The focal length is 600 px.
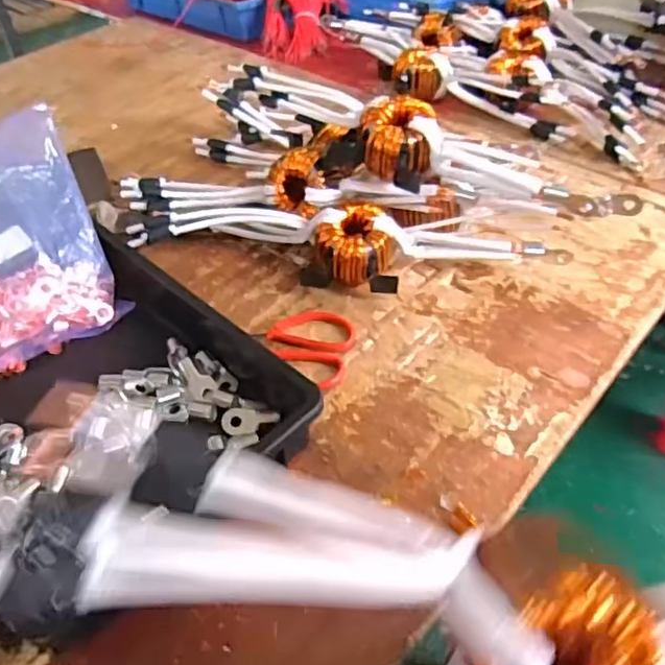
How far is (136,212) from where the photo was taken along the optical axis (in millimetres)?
730

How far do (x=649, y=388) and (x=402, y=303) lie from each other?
40.92 inches

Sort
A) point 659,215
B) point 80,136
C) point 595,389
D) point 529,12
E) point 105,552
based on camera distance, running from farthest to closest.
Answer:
point 529,12 → point 80,136 → point 659,215 → point 595,389 → point 105,552

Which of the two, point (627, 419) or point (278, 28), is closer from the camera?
point (278, 28)

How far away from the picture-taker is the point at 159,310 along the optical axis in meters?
0.627

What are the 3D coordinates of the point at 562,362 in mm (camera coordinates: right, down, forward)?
(212, 27, 553)

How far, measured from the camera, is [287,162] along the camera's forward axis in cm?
65.4

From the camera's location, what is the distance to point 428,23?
0.992 meters

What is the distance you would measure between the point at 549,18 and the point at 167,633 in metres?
1.081

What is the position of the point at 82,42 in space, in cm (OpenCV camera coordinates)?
(-51.8, -60.4, 123.0)

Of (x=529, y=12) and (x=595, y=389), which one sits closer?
(x=595, y=389)

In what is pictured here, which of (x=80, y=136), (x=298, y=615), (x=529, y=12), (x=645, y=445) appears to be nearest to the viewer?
(x=298, y=615)

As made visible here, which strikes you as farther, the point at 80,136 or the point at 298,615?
the point at 80,136

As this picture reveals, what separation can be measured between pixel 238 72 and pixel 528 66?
1.432ft

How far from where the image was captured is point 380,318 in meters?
0.610

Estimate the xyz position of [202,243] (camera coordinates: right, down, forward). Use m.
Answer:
(-0.154, -0.106, 0.706)

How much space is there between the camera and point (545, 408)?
0.522 m

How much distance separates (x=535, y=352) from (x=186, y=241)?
41.3cm

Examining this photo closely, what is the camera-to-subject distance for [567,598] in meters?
0.240

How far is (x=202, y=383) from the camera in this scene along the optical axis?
54.5cm

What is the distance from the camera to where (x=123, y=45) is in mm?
1188

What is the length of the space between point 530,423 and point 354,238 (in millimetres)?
244

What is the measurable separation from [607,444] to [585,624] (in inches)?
45.43
